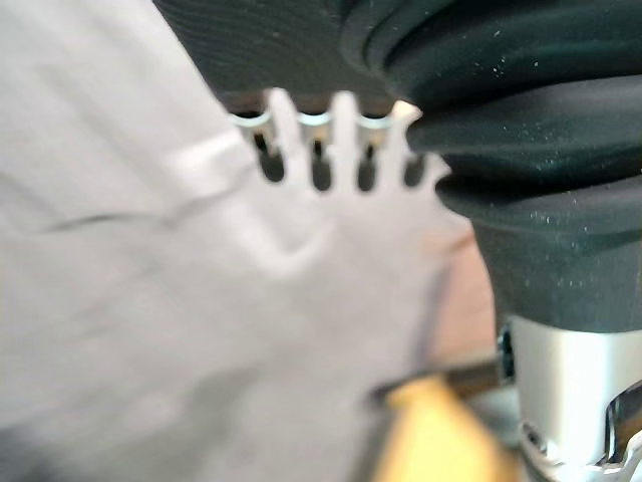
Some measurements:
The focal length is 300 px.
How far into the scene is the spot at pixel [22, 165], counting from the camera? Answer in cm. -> About 51.7 cm from the camera.
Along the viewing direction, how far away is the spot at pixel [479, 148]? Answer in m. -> It's roughly 0.062 m from the lens.
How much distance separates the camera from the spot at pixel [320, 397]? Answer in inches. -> 24.3 in, roughly.
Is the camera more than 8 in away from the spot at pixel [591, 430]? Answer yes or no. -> No.
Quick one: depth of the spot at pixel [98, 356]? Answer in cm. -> Roughly 45.8 cm.
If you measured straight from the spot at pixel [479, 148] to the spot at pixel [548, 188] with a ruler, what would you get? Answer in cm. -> Around 1.7 cm.
